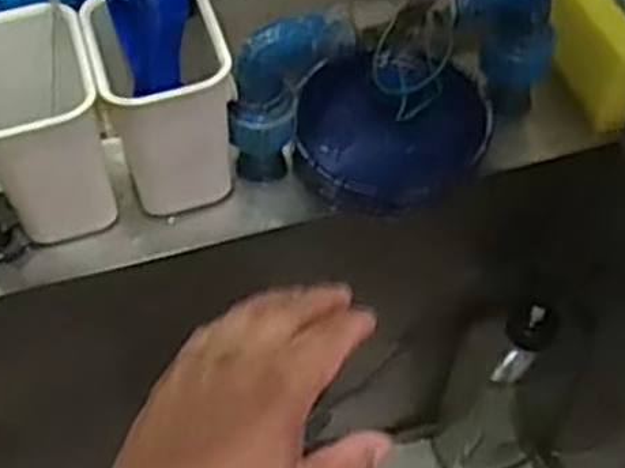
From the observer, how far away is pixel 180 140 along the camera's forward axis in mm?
537

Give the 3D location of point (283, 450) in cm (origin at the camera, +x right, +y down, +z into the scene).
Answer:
(-1.2, 9.3, 40.3)

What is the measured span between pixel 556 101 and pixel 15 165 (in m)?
0.357

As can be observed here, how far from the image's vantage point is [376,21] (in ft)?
1.714

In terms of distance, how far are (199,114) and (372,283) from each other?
47.9 cm

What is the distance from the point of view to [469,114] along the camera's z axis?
61.5cm

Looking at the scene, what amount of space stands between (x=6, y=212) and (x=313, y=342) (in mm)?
213

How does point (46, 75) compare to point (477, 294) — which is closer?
point (46, 75)

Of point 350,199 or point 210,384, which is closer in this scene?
point 210,384

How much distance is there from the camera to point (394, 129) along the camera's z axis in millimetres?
618

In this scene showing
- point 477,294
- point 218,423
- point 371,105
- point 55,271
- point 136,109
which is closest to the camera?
point 218,423

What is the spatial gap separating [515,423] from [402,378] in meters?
0.172

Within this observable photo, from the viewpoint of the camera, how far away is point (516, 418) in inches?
33.14

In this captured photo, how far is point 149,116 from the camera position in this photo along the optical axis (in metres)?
0.517

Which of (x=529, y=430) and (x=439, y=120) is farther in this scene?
(x=529, y=430)

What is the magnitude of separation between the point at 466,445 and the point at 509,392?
66 millimetres

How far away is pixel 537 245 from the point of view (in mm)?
693

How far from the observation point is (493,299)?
747 millimetres

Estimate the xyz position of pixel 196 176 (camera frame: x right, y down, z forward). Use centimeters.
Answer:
(-7.0, -3.5, 56.2)

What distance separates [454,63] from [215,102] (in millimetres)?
176

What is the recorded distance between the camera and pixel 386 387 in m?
0.986

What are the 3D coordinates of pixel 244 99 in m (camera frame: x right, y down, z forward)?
(-0.039, -0.077, 0.533)

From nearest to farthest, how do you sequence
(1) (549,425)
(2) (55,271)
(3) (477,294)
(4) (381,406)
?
(2) (55,271) < (3) (477,294) < (1) (549,425) < (4) (381,406)
